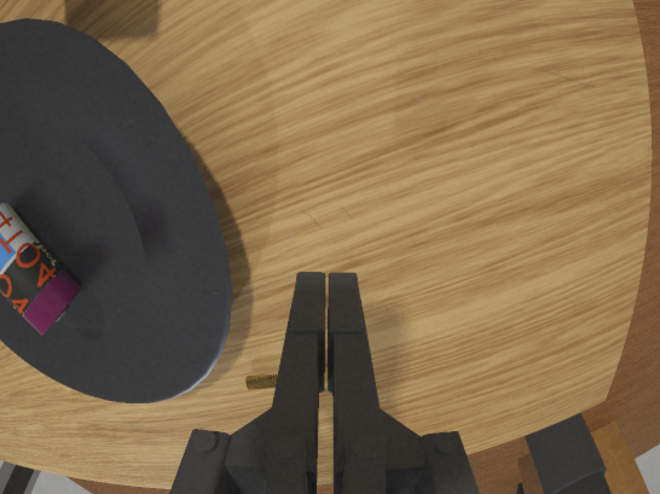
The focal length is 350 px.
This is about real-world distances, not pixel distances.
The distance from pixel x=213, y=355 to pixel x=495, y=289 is 13.3 centimetres.
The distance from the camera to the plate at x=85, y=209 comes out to 12.5 centimetres.
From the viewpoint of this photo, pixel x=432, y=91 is 10.8 centimetres away.
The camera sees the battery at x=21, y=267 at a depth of 11.1 centimetres.
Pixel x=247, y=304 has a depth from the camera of 15.4 centimetres.
